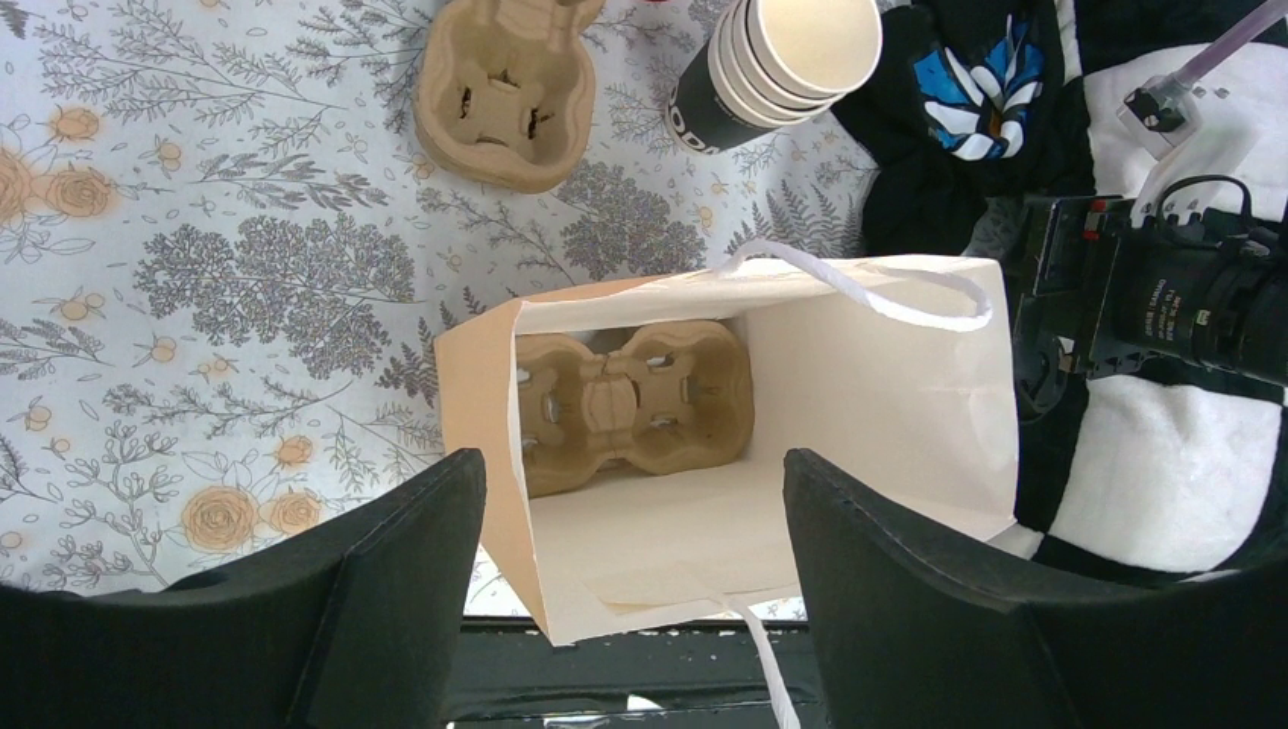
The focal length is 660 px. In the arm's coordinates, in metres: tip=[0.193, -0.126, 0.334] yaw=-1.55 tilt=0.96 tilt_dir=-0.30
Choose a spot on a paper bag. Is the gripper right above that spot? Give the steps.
Paper bag: at (889, 388)
Going straight down, the gripper lands at: (445, 406)
Offset right in the picture: about 0.204 m
Offset up in the picture: about 0.014 m
Picture right, in the arm's axes = (cos(yaw), sin(yaw)) = (cos(-1.55), sin(-1.55)) = (0.021, -1.000)
Picture up, in the arm's axes = (-sin(yaw), cos(yaw)) = (1.000, 0.021)
Move = offset right * picture right + offset up * picture up = 0.204 * (0.021, -1.000) + 0.014 * (1.000, 0.021) = (0.018, -0.204) m
New position = tip + move = (0.193, -0.126) + (0.018, -0.204) = (0.211, -0.330) m
Length of the move = sqrt(0.018^2 + (-0.204)^2) = 0.205 m
Lined up (within 0.02 m)? 0.205 >= 0.02, so no
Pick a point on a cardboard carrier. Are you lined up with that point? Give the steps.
Cardboard carrier: at (631, 398)
Going straight down, the gripper lands at: (445, 406)
Offset right in the picture: about 0.116 m
Offset up in the picture: about 0.006 m
Picture right, in the arm's axes = (cos(yaw), sin(yaw)) = (cos(-1.55), sin(-1.55)) = (0.021, -1.000)
Picture up, in the arm's axes = (-sin(yaw), cos(yaw)) = (1.000, 0.021)
Move = offset right * picture right + offset up * picture up = 0.116 * (0.021, -1.000) + 0.006 * (1.000, 0.021) = (0.008, -0.116) m
New position = tip + move = (0.193, -0.126) + (0.008, -0.116) = (0.201, -0.242) m
Length of the move = sqrt(0.008^2 + (-0.116)^2) = 0.116 m
Lined up (within 0.02 m)? 0.116 >= 0.02, so no
